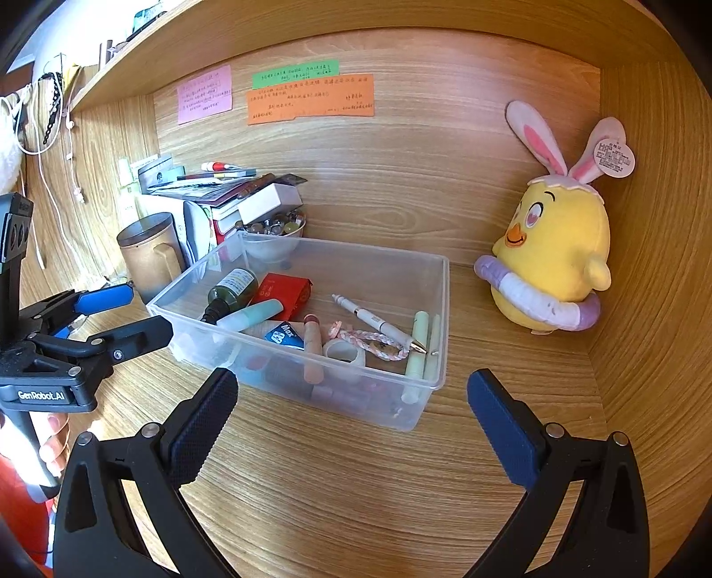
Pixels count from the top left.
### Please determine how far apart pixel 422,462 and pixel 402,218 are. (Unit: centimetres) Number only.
32.2

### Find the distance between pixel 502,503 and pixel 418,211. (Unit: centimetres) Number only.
36.5

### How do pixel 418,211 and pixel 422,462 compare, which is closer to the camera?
pixel 422,462

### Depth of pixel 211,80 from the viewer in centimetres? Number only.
32.1

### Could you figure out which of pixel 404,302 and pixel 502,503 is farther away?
pixel 404,302

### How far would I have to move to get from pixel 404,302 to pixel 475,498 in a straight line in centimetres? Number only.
22.0

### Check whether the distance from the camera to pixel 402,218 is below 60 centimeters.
Yes.

